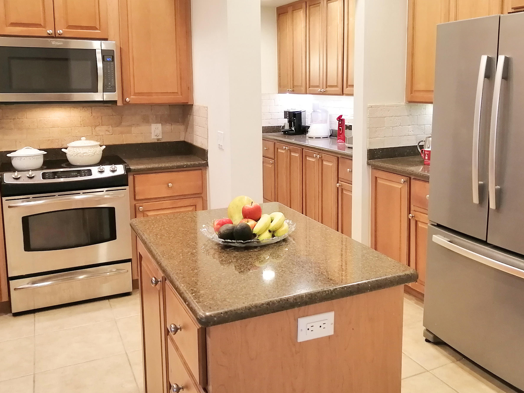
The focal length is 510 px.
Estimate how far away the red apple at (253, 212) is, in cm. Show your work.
Edges: (241, 212), (262, 212)
True size ≈ 7.2 cm
Size in the image = 262 - 241 = 21 px
Distance = focal length * true size / size in the image = 510 * 7.2 / 21 = 174.9 cm
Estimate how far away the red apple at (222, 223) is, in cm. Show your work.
Edges: (213, 229), (231, 219)
True size ≈ 7.4 cm
Size in the image = sqrt((231 - 213)^2 + (229 - 219)^2) = 21 px
Distance = focal length * true size / size in the image = 510 * 7.4 / 21 = 179.7 cm
